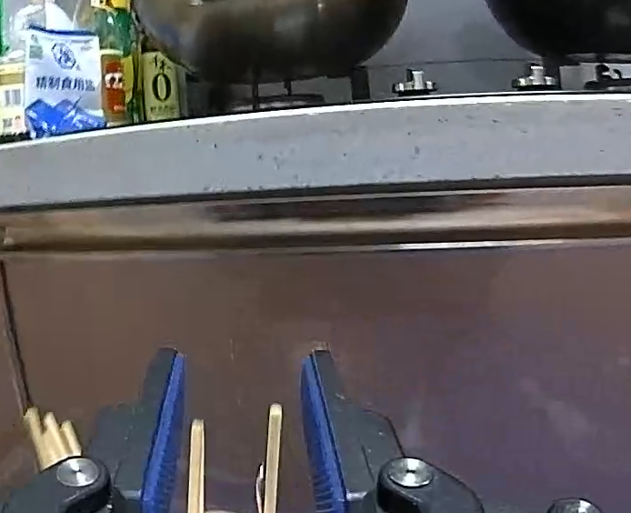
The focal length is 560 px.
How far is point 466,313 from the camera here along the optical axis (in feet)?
1.052

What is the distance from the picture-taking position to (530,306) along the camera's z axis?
313 millimetres

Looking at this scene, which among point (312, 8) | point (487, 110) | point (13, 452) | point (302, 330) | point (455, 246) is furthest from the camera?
point (312, 8)

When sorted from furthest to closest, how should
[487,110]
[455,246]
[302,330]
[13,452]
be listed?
[13,452] → [302,330] → [455,246] → [487,110]

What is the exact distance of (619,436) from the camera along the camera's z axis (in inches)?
12.58

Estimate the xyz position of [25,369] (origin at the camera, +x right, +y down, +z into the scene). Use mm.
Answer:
(-226, 93, 394)

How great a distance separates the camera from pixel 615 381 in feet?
1.027

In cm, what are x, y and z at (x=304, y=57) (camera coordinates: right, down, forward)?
(-0.9, -20.7, 56.1)

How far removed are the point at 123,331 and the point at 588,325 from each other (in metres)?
0.302

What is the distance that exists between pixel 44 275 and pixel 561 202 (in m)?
0.344

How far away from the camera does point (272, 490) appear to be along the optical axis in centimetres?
25.3

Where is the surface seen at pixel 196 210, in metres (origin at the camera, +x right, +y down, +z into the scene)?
(-0.072, -0.028, 0.334)

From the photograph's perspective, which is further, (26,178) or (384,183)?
(26,178)

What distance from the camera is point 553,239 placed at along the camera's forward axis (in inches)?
11.89

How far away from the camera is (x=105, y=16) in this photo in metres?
0.667

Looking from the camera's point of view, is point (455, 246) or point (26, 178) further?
point (26, 178)

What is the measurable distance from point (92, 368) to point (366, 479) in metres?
0.340

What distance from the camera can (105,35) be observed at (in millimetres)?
666

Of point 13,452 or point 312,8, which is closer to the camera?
point 13,452

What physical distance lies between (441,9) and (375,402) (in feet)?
2.211

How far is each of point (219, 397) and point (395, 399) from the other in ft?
0.379

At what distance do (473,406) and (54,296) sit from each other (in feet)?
0.970

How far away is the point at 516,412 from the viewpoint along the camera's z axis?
329mm
